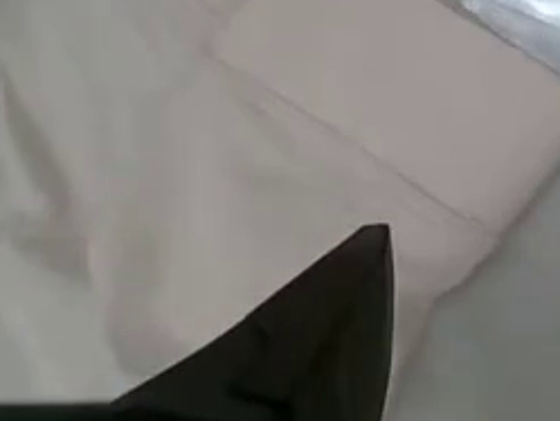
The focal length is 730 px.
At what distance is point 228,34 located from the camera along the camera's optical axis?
21.0 centimetres

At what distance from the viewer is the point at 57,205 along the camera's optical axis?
23.4 centimetres

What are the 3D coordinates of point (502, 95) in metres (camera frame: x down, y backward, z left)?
(-0.029, -0.177, -0.056)

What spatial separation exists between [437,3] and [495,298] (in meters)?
0.078

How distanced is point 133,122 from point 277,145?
0.046 meters

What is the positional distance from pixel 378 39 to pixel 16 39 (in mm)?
118

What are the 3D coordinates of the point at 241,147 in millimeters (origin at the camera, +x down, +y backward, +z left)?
(-18, -208, 10)

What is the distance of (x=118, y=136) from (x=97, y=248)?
3.3cm

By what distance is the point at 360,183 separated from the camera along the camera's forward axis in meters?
0.193

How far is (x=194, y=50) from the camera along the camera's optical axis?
215mm

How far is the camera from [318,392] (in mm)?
68

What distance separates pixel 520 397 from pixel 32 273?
0.147 metres

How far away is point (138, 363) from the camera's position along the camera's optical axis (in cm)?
22.2

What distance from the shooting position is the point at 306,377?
0.065 meters

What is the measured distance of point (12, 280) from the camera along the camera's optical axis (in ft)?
0.791

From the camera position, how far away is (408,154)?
0.188 metres

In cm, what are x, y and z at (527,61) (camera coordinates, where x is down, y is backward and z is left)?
(-3.7, -17.4, -6.2)

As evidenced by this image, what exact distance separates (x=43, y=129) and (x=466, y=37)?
0.131 metres
